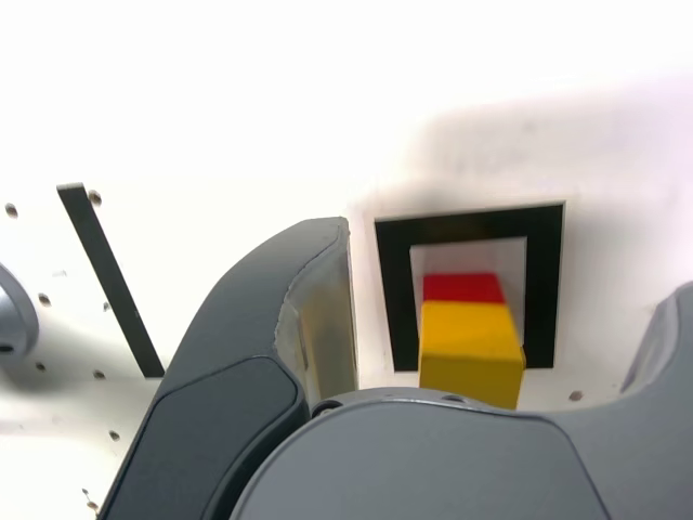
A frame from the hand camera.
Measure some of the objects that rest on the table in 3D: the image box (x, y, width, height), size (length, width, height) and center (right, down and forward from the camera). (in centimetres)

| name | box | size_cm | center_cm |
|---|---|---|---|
| red block | [423, 273, 82, 30] | [3.9, 0.6, 2.5] | [6.1, 1.3, 22.8] |

